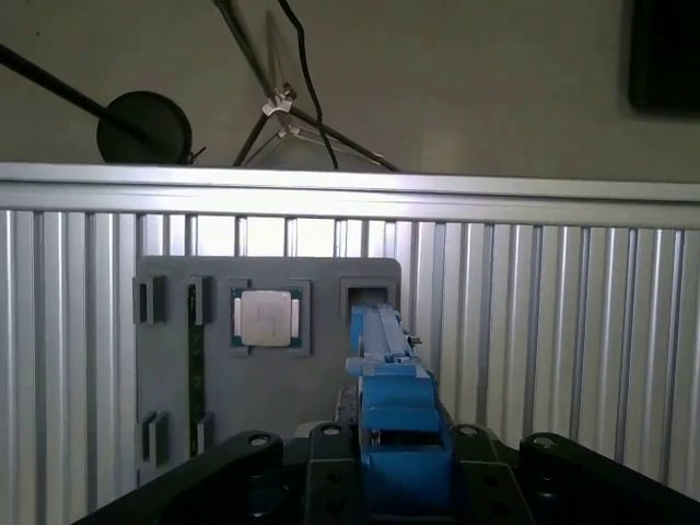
### The surface at (611, 38) closer than 70 cm to the lens?
Options: Yes | No
No

### The small square silver chip seen at (266, 318) closer than 20 cm to the lens?
Options: No | Yes
No

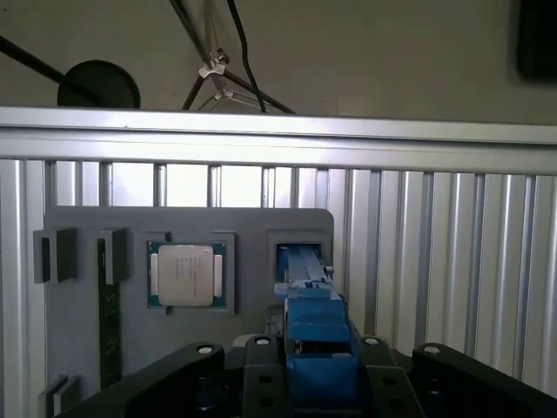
### The blue rail seen at (318, 340) closer than 19 cm to the lens?
Options: No | Yes
Yes

### The surface at (309, 183) closer than 10 cm to the lens?
Options: No | Yes
No

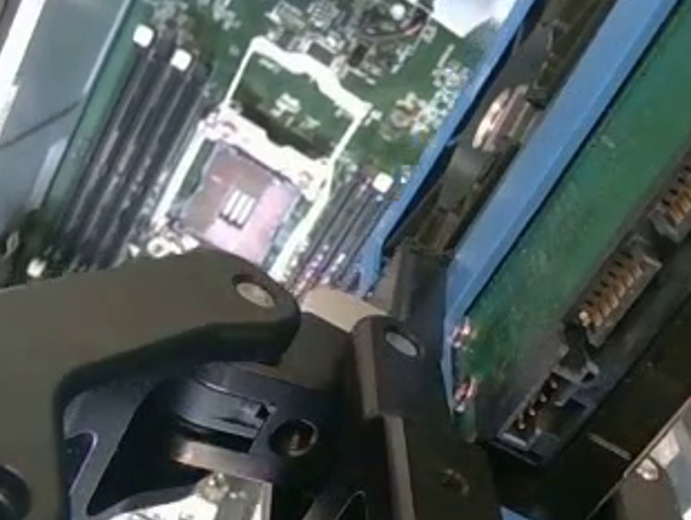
### The disk seen at (676, 159) closer than 23 cm to the lens?
Options: Yes | No
Yes

### The surface at (154, 193) closer than 30 cm to the lens?
Options: No | Yes
No

